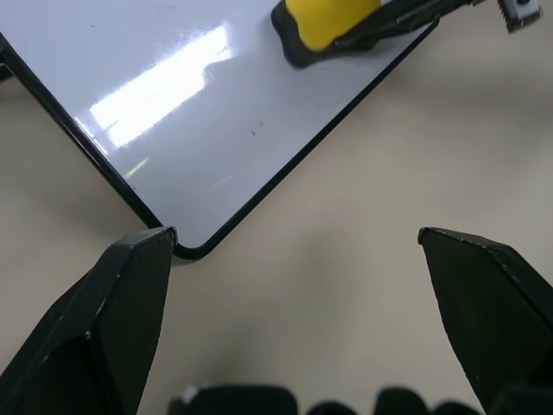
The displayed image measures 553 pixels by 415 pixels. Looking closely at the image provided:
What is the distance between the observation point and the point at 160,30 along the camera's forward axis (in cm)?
14.6

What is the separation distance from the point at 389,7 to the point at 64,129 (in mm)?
169

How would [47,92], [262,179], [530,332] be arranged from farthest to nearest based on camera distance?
[262,179] → [47,92] → [530,332]

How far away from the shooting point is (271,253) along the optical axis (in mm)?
165

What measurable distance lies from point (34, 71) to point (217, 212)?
0.080 metres

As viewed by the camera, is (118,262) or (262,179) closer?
(118,262)

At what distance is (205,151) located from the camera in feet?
0.500

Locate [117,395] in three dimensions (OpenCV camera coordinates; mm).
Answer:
(-28, 33, 64)

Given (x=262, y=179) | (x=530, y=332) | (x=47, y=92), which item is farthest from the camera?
(x=262, y=179)

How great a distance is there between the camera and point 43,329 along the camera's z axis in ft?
0.193

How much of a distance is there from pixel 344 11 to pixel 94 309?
188mm

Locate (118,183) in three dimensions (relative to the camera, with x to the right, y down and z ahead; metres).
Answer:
(-0.056, -0.008, 0.131)

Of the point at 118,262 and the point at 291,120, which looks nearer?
the point at 118,262

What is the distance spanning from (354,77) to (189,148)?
111mm

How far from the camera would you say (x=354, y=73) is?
210mm

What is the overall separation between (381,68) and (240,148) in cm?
11.7

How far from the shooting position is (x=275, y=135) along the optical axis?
17.4 cm

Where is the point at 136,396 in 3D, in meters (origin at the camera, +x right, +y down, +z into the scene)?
(-0.028, 0.038, 0.073)

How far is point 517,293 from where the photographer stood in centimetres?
6.6

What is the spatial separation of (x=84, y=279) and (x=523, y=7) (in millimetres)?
232

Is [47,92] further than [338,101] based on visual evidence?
No

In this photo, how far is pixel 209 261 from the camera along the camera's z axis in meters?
0.157

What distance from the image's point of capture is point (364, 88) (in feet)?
0.706
